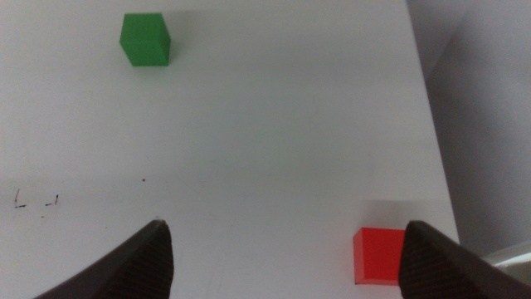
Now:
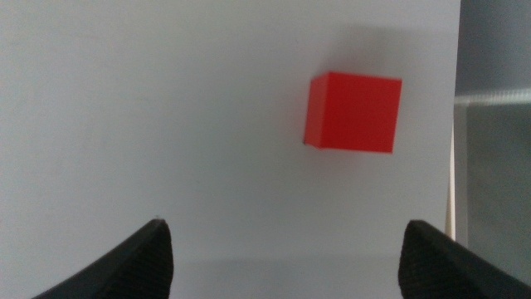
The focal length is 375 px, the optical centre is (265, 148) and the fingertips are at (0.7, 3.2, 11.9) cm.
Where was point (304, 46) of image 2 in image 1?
[345, 215]
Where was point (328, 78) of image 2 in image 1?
[361, 231]
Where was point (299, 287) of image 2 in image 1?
out of view
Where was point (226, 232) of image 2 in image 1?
out of view
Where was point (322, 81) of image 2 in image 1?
[359, 235]
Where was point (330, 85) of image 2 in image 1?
[364, 236]
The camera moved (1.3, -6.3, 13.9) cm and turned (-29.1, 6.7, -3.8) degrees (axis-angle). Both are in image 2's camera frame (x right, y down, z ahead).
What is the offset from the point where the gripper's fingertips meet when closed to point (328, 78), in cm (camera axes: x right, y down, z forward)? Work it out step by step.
Match in image 1: (361, 231)
Lens distortion: small
With the camera's turn undone = (361, 231) rotated by (29.1, -6.7, 3.8) degrees = (316, 41)
Disparity in y = 41 - 78 = -37 px
Pixels from centre = 41 - 148 = -107 px
Depth = (focal length · move down - pixels from centre · move ahead) / disparity = (375 · (-6.3) - (-107) · 13.9) / (-37) = (-2362.5 - (-1487.3)) / (-37) = -875.2 / (-37) = 23.7 cm
Right of the camera = (x - centre x) · depth / focal length = (328 - 265) · 23.7 / 375 = 4.0 cm
Down from the camera = (y - centre y) · depth / focal length = (78 - 148) · 23.7 / 375 = -4.4 cm
From the fingertips = (right, down, depth) - fingertips = (4.0, -4.4, 23.7) - (0.7, 3.2, 11.9) = (3.3, -7.6, 11.8) cm
Would closing now pinch that exact spot? no
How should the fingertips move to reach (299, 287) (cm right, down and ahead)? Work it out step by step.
Match in image 1: out of view, so can't triangulate
Depth by eye ≈ 29.9 cm
Right of the camera = (x - centre x) · depth / focal length = (299 - 265) · 29.9 / 375 = 2.7 cm
Down from the camera = (y - centre y) · depth / focal length = (287 - 148) · 29.9 / 375 = 11.1 cm
From the fingertips = (right, down, depth) - fingertips = (2.7, 11.1, 29.9) - (0.7, 3.2, 11.9) = (2.0, 7.9, 18.0) cm
Would closing now pinch that exact spot? no
